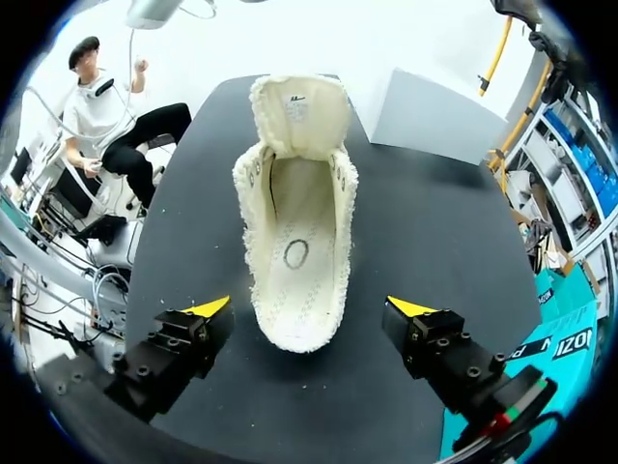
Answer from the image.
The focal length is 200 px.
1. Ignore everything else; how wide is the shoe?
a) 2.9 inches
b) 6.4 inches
a)
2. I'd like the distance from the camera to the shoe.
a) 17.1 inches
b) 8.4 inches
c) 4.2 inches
b)
